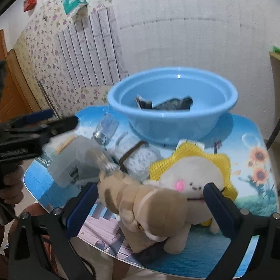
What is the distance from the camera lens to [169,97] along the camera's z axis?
345 mm

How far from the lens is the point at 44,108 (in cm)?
152.6

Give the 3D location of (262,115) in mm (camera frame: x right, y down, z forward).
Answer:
(811, -177, 593)

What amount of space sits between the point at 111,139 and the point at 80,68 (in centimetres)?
94.0

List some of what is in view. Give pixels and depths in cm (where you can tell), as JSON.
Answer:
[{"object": "yellow-frilled white plush", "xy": [197, 180], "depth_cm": 11.9}, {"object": "light blue basin", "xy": [172, 112]}, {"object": "tan plush dog", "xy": [143, 202], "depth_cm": 9.6}]

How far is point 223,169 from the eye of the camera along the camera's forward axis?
0.133 m

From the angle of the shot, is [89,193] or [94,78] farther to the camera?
[94,78]

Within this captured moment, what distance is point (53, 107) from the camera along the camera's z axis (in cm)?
118.5

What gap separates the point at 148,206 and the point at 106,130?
8.81 inches

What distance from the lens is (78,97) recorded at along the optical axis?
3.715 feet

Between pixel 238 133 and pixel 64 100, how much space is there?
151.9cm

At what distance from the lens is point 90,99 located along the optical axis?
1105 mm

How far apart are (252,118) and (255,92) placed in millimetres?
197

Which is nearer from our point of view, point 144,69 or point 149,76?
point 149,76

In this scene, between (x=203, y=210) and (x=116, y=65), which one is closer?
(x=203, y=210)

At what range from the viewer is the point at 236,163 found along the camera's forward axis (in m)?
0.182

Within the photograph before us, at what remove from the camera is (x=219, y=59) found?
520 mm

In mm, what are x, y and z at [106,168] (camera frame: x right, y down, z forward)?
(-51, 43, 193)
